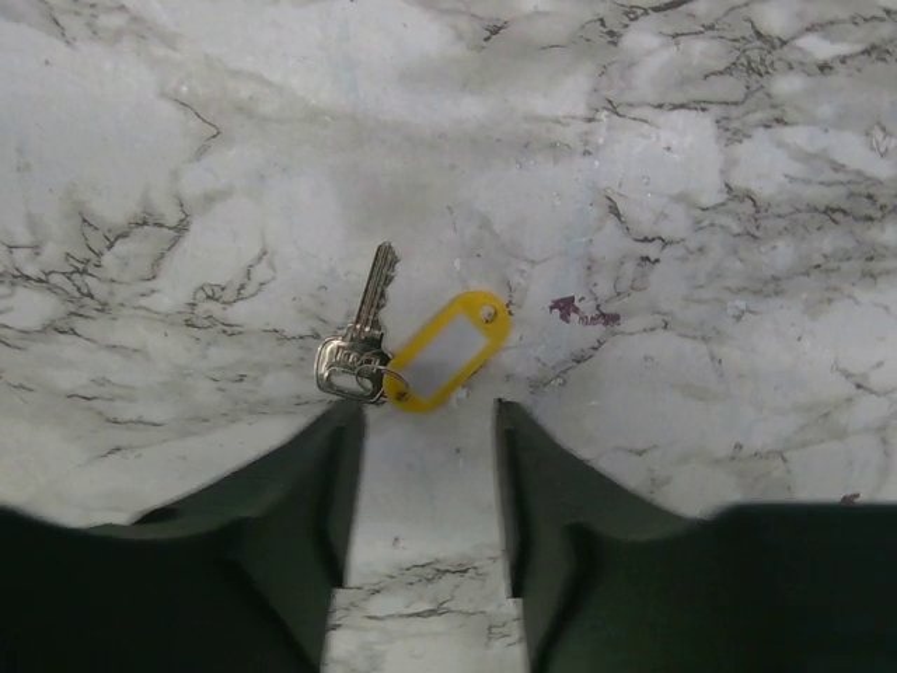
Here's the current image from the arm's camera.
- Must the jaws be moved left so they line up with the key at pixel (x=351, y=363)? Reply YES or NO.
- YES.
- from the fingertips, is the yellow-orange tag under 72 mm away
Reply YES or NO.
- YES.
- Guess how far the key at pixel (x=351, y=363) is from the lens.
- 181 mm.
